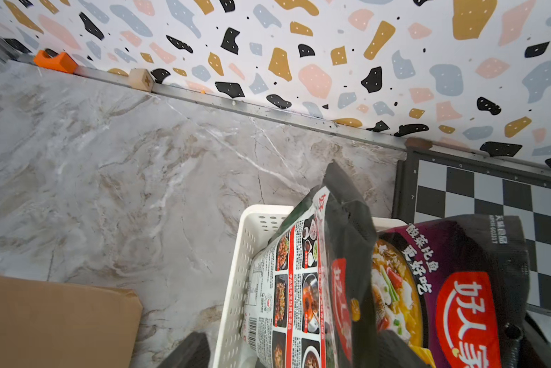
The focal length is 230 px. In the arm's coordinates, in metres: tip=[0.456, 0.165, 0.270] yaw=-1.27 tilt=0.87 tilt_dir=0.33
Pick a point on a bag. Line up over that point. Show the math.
Bag: pixel (308, 327)
Where the gripper would land: (296, 331)
Error right in the image ≈ 0.008 m
Error up in the image ≈ 0.003 m
Image right, in the arm's axes = (cos(yaw), sin(yaw)) = (cos(-1.27), sin(-1.27)) = (0.296, -0.955)
Image up, in the arm's axes = (-sin(yaw), cos(yaw)) = (0.955, 0.296)
Move = error right * image right + error up * image up = 0.008 * (0.296, -0.955) + 0.003 * (0.955, 0.296) = (0.005, -0.007) m
Goal = tip + move = (0.456, 0.165) + (0.005, -0.007) = (0.461, 0.158) m
Distance to move = sqrt(0.005^2 + (-0.007)^2) = 0.009 m
Already lined up (within 0.02 m)? 0.009 < 0.02, so yes
